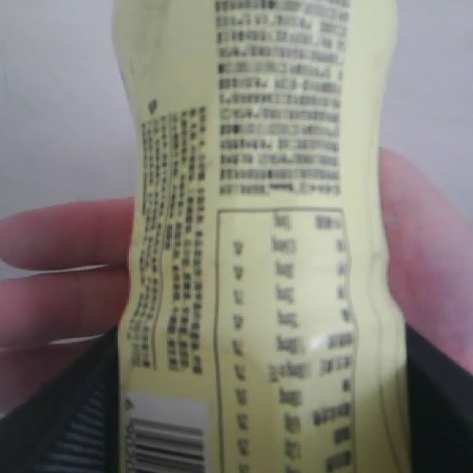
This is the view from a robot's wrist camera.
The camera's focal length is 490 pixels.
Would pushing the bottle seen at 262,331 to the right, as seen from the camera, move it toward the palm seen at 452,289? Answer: yes
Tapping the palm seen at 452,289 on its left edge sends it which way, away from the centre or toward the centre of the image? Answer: away from the centre
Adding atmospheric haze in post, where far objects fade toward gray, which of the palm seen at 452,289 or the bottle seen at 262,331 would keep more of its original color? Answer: the bottle
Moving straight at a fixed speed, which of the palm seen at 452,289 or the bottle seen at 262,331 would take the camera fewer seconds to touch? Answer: the bottle
